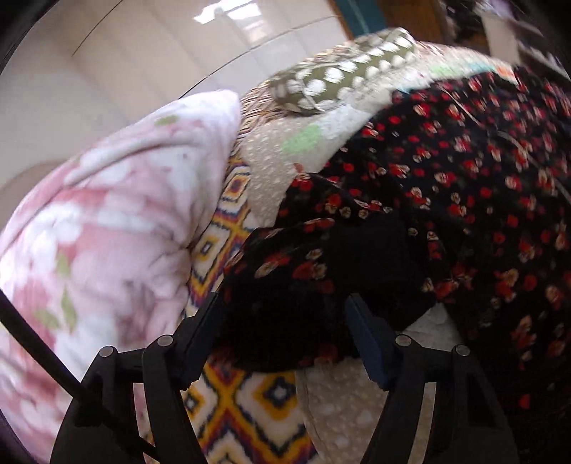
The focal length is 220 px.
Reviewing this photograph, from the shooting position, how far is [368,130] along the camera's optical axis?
0.270 m

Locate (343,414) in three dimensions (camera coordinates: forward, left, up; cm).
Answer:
(12.7, -4.7, -13.7)

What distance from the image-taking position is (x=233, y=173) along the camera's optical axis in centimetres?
47.3

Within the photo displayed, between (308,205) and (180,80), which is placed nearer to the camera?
(308,205)

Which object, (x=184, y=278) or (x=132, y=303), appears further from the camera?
(x=184, y=278)

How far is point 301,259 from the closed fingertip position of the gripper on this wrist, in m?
0.033

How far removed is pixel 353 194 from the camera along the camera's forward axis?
0.240 m

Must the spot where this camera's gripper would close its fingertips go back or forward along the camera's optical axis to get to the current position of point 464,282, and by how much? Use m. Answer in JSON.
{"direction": "back", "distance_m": 0.026}

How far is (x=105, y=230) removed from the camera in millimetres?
190

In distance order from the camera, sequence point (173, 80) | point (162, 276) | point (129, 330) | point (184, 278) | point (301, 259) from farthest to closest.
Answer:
1. point (173, 80)
2. point (184, 278)
3. point (162, 276)
4. point (129, 330)
5. point (301, 259)

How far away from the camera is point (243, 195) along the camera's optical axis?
0.390 metres

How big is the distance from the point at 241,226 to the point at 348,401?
0.914 feet

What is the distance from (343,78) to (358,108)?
0.078 meters

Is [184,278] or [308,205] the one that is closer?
[308,205]

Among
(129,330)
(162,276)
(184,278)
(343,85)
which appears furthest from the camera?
(343,85)

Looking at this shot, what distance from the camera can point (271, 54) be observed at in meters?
1.443

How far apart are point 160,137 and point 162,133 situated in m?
0.010

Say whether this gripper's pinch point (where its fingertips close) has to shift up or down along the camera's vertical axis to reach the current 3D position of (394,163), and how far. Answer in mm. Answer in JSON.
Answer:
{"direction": "up", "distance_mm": 126}

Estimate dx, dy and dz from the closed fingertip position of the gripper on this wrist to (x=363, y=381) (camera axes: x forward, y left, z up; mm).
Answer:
(7, -63, -75)

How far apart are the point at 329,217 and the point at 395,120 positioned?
196mm

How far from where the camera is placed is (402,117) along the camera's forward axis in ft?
0.817

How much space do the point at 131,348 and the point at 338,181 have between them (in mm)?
338

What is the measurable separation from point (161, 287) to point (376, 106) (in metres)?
0.482

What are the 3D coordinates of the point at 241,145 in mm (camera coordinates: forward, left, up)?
(506, 105, 234)

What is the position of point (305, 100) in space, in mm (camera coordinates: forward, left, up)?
(390, -46, 290)

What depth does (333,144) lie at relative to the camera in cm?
33.6

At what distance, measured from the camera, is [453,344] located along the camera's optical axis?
0.377 ft
